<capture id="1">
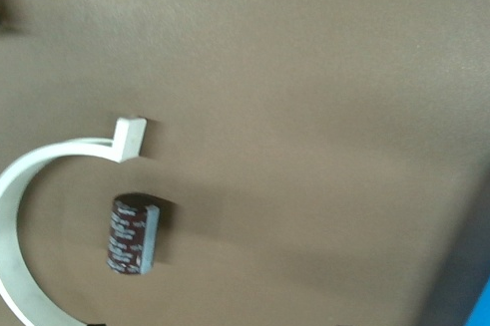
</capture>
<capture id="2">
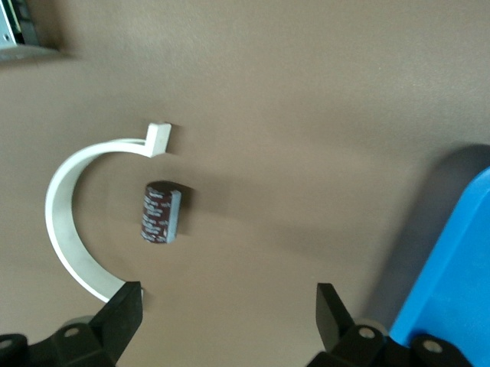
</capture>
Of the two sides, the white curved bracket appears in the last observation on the left.
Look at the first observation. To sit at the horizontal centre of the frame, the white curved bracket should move right.
